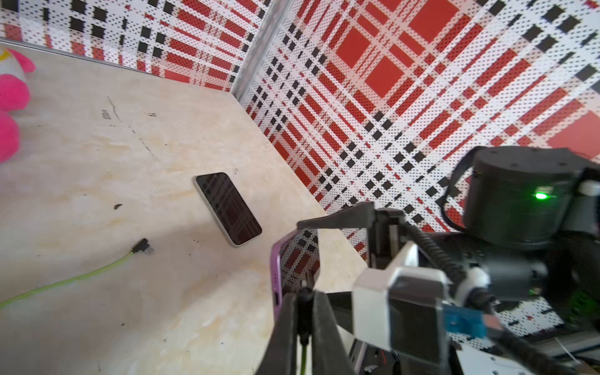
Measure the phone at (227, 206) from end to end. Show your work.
True size ≈ 14.7 cm
Edges: (206, 174), (249, 240)
Size in the image = √((249 − 206)² + (240 − 174)²) = 79 px
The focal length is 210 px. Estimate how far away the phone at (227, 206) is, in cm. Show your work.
Distance from the camera = focal length × true size ÷ size in the image = 210 × 14.7 ÷ 79 = 39.1 cm
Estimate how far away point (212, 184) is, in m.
0.405
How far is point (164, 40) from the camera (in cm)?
52.1
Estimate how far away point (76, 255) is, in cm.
23.1
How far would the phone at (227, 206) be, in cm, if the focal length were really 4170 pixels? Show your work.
Distance from the camera = focal length × true size ÷ size in the image = 4170 × 14.7 ÷ 79 = 775.9 cm
